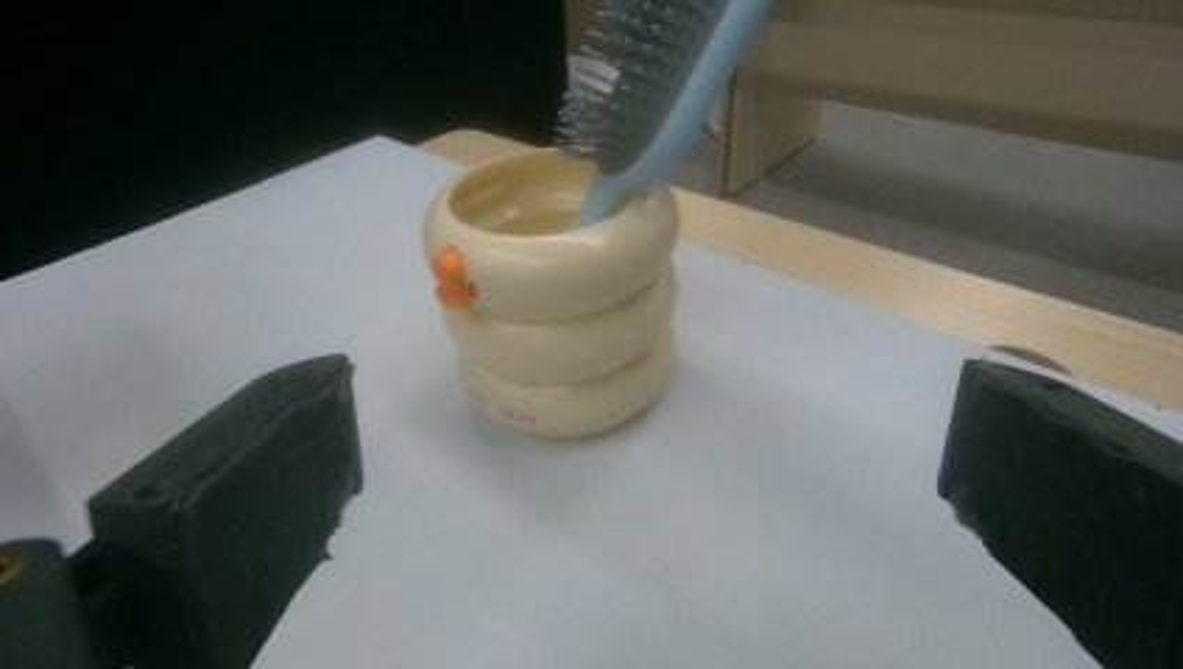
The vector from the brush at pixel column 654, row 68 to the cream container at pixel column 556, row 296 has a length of 3.3 in.
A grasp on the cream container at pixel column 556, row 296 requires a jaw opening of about 3.7 in.
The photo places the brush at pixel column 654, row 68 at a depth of 7.9 in.
